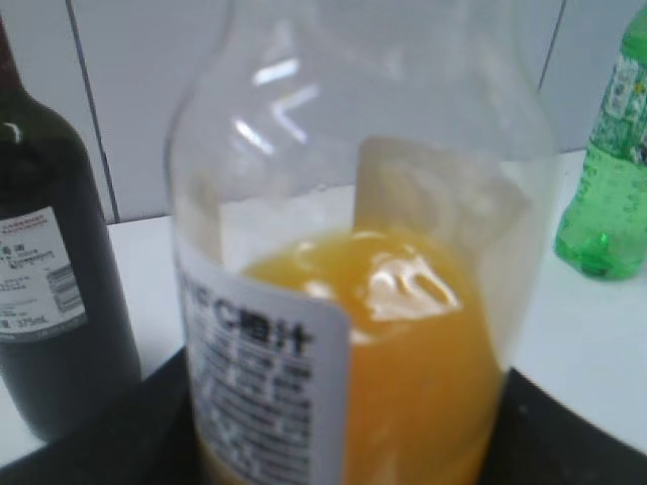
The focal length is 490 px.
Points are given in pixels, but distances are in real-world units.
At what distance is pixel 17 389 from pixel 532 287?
333mm

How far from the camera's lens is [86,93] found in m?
0.36

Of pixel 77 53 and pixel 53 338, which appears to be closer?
pixel 53 338

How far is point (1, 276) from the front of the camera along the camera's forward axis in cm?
19.2

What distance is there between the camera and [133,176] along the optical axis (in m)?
0.41

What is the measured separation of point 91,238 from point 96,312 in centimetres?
3.7

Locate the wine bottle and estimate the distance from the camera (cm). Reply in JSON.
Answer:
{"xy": [51, 274], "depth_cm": 20.2}

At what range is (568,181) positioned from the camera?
1.748 ft

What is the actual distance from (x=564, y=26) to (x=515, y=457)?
50.1 cm

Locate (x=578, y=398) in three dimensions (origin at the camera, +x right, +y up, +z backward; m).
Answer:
(0.155, -0.104, -0.308)

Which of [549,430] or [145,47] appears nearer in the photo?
[549,430]

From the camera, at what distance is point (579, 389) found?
0.31 m

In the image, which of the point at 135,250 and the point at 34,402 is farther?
the point at 135,250

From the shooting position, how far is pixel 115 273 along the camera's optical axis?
241 mm

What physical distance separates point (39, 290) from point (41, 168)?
51mm

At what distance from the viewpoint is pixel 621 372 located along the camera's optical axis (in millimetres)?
329

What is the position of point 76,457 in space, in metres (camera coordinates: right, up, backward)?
(-0.033, -0.030, -0.066)

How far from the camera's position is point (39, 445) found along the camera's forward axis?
0.832 feet
